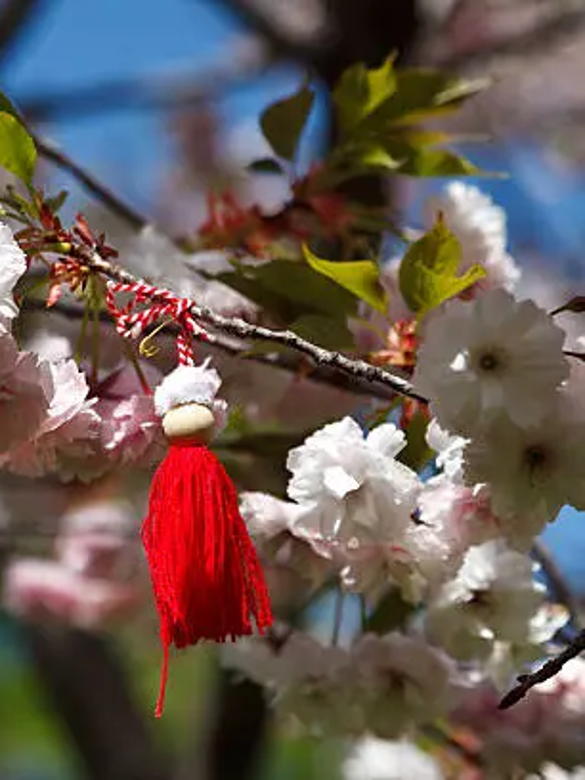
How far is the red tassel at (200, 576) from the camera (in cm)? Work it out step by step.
Endpoints: (190, 438), (157, 715)
True size ~ 8.1 cm
Apparent size = sqrt((190 - 157)**2 + (715 - 438)**2) = 279 px
Focal length ~ 5320 px
Distance = focal length * true size / apparent size = 5320 * 8.1 / 279 = 154.5 cm
